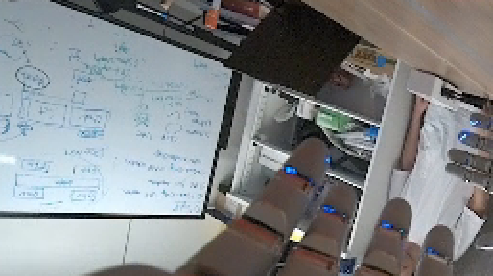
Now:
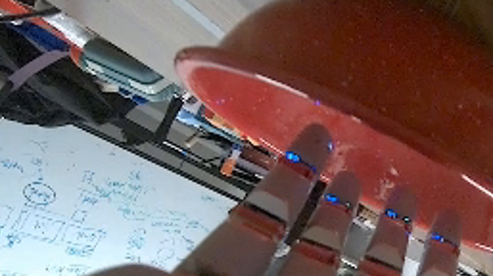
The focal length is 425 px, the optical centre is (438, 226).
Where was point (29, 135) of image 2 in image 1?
[0, 13]
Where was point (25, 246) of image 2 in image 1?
[39, 133]
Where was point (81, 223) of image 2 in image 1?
[83, 104]
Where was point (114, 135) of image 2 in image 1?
[85, 4]
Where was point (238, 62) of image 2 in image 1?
out of view
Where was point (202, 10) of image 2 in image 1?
out of view
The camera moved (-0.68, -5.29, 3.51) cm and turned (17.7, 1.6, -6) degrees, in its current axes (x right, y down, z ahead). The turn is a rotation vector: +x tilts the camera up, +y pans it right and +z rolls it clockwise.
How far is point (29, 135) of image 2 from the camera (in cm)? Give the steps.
In image 1: (0, 13)
Lens distortion: small, but non-square pixels can throw off triangulation
Estimated depth ≈ 148.3 cm
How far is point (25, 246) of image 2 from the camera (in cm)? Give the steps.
In image 1: (39, 133)
Lens distortion: small, but non-square pixels can throw off triangulation
Estimated depth ≈ 155.1 cm
